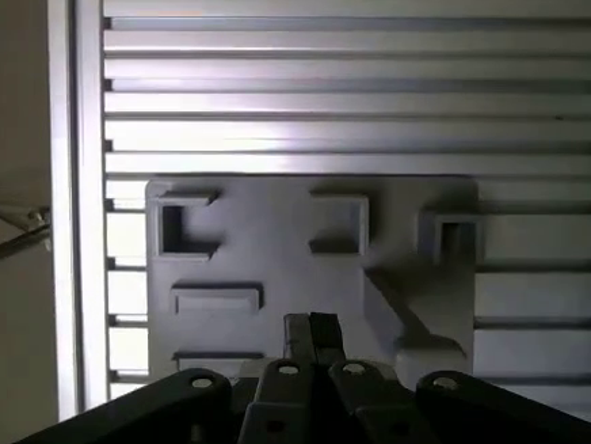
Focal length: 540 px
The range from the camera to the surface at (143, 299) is 14.2 inches.
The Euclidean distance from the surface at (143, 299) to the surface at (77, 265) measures 2.0 inches.
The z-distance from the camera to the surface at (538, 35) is 13.5 inches.
